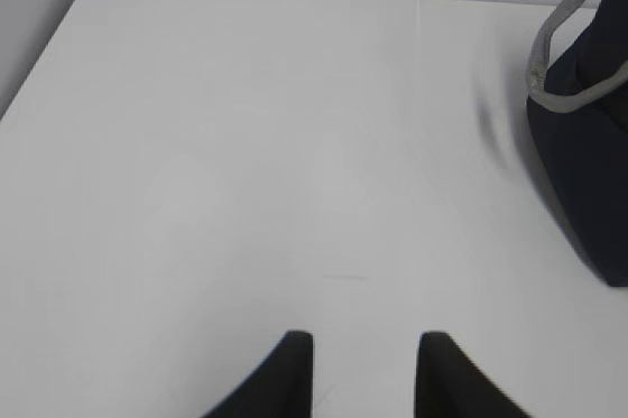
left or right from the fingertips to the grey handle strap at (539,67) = Right.
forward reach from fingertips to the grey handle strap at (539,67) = 351 mm.
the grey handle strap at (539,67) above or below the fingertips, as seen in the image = Above.
